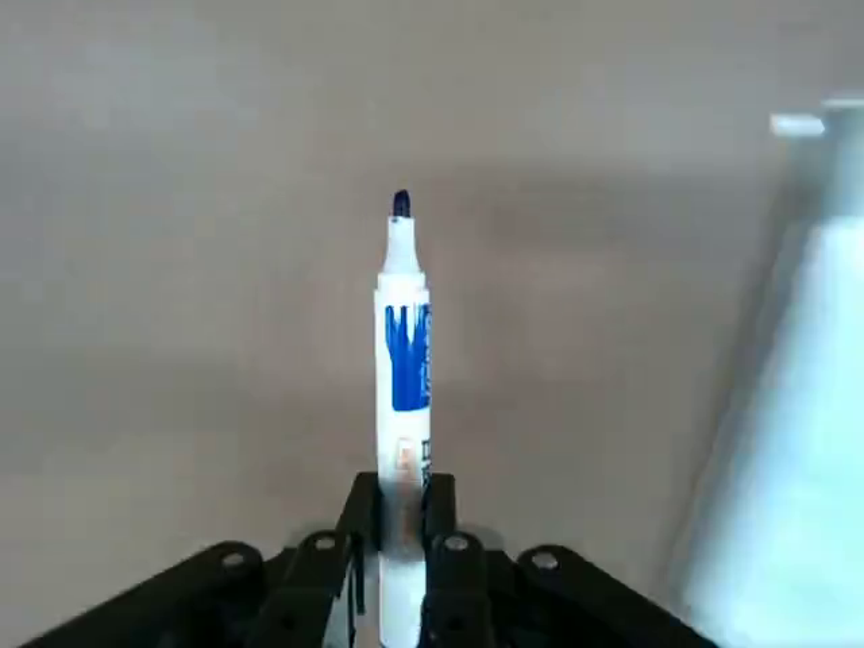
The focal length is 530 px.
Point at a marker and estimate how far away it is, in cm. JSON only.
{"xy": [402, 316], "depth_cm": 13.3}
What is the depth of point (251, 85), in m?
0.193
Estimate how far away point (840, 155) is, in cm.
22.1
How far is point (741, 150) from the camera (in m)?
0.220
